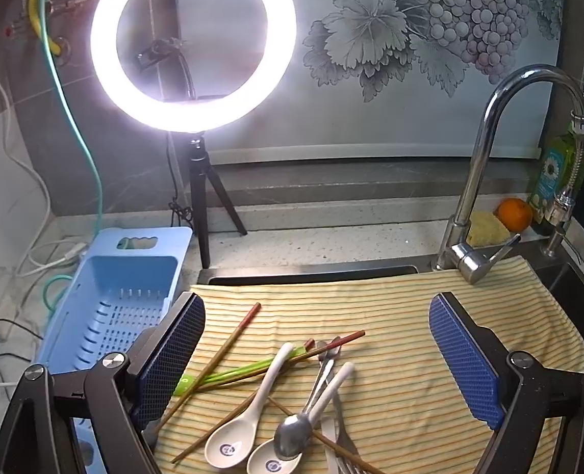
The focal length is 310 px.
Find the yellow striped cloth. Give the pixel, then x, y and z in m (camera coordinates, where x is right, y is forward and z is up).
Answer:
(424,379), at (0.144, 0.304, -0.164)

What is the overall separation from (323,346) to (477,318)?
0.207m

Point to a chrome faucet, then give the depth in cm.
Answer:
(472, 180), 35.7 cm

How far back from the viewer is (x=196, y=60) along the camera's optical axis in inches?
17.28

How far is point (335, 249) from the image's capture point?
0.535 m

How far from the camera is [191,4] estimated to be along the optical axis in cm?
37.5

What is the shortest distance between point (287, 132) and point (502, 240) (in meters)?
0.445

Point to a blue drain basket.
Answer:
(118,309)

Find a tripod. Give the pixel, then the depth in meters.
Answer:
(200, 197), 0.460 meters

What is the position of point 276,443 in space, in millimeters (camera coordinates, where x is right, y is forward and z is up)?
(-19, 259, -203)

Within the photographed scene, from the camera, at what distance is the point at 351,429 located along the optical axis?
0.907ft

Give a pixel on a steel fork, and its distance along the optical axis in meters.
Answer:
(347, 445), 0.262 meters

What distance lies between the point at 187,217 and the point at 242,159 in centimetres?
14.6

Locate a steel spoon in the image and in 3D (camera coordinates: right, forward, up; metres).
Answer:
[295, 427], at (0.000, 0.267, -0.188)

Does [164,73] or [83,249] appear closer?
[164,73]

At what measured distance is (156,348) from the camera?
0.083 metres

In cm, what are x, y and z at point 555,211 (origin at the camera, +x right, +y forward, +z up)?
(41.4, 36.6, 3.0)

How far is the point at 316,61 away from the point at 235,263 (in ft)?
1.186

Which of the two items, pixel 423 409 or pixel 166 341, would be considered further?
pixel 423 409

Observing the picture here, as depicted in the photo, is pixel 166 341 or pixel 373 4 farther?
pixel 373 4

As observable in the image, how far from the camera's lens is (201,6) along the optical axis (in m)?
0.379

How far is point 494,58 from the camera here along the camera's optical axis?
1.391 ft

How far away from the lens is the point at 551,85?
0.443 m
